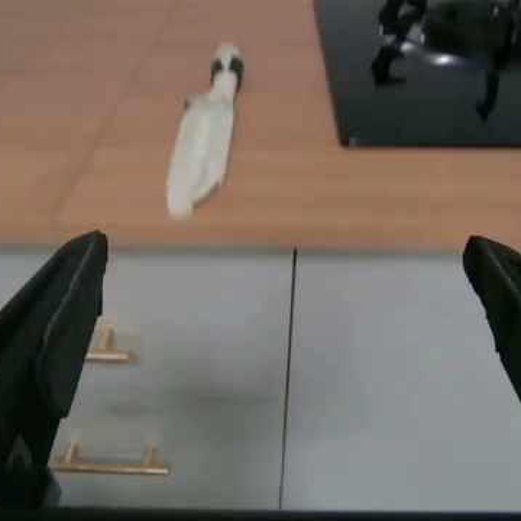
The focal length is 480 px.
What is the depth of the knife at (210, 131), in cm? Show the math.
Real span ≈ 3.9 cm
Endpoints: (179, 126), (231, 135)
Span in the image = √((231 − 179)² + (135 − 126)²) = 53 px
Depth = focal length × real span / span in the image = 480 × 3.9 / 53 = 35.3 cm
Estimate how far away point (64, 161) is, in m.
0.334
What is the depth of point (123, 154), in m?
0.342
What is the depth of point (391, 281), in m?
0.308
